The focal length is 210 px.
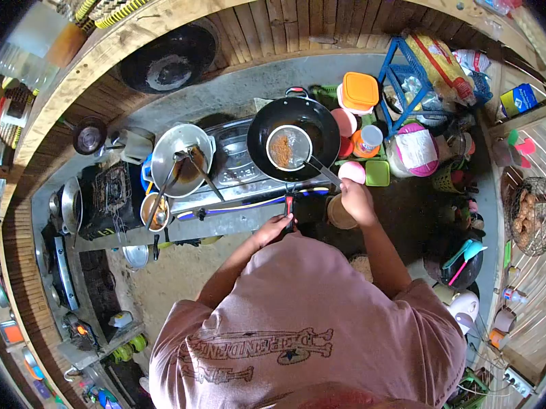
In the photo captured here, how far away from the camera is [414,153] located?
2.073 feet

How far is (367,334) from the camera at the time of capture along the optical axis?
20.4 centimetres

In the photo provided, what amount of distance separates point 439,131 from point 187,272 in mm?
2063

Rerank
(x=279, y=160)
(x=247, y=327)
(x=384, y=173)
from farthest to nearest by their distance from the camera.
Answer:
(x=384, y=173) > (x=279, y=160) > (x=247, y=327)

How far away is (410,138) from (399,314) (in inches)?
26.44

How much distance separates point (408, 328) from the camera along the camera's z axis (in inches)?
7.81

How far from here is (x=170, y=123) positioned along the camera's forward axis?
3.088 ft

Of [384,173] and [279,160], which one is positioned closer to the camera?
[279,160]

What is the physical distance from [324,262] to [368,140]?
1.736ft

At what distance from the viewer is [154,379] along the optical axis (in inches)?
6.94

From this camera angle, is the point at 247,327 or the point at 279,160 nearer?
the point at 247,327

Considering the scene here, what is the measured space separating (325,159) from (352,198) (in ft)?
0.658

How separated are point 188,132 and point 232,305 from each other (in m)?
0.699

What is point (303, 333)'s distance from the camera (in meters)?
0.223

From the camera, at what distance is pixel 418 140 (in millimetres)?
632

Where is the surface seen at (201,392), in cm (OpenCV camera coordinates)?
(-8.6, 21.9, 15.9)

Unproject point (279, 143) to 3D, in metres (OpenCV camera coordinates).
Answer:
(0.021, -0.207, 0.692)

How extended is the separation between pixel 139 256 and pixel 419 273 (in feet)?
6.748

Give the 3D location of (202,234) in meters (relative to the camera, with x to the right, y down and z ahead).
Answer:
(-0.338, 0.141, 0.957)

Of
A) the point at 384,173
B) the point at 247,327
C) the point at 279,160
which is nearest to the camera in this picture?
the point at 247,327

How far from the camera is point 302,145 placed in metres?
0.672

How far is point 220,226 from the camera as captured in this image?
3.093ft
